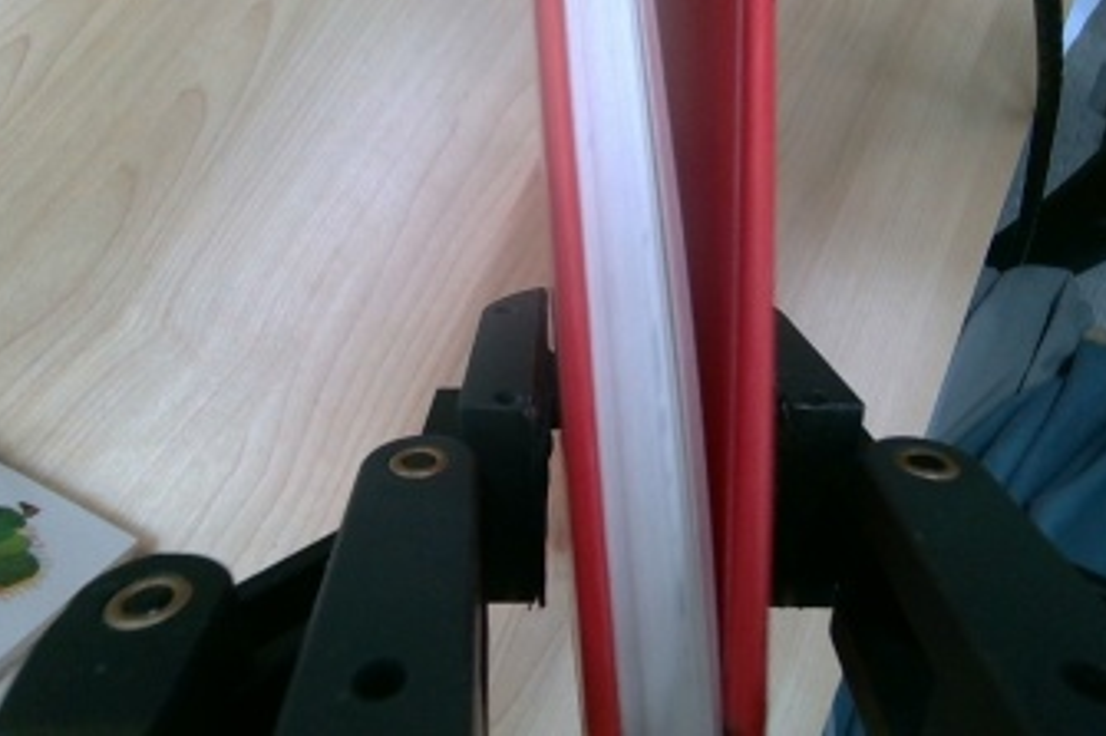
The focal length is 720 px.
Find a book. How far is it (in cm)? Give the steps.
Position in the image: (655, 232)
Edge pixels: (559, 338), (770, 338)
Size in pixels = 770 − 559 = 211 px
Real size ≈ 2.1 cm
Depth = focal length × real size / size in pixels = 720 × 2.1 / 211 = 7.2 cm
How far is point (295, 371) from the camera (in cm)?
27.4
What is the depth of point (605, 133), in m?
0.067
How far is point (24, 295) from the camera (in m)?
0.259
